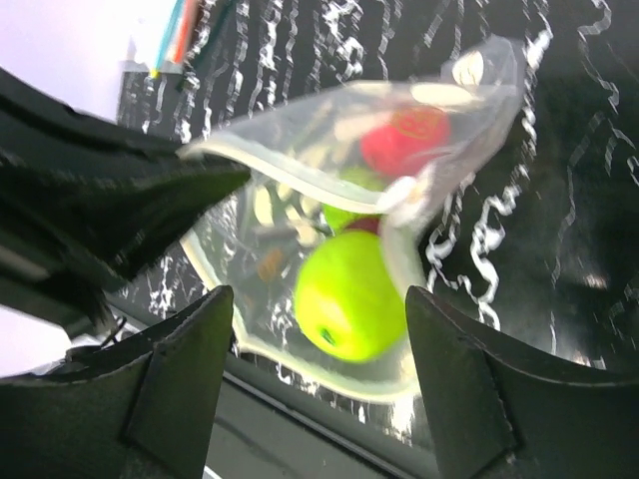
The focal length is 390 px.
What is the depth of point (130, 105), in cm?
71.4
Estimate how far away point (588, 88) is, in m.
0.293
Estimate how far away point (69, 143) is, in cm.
13.5
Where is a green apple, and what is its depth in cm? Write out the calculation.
Location: (346, 301)
Endpoints: (323, 243), (369, 360)
Apparent span = sqrt((369 - 323)**2 + (360 - 243)**2) = 126 px
Actual span ~ 7.6 cm
Distance from the camera = focal length * actual span / apparent span = 390 * 7.6 / 126 = 23.5 cm
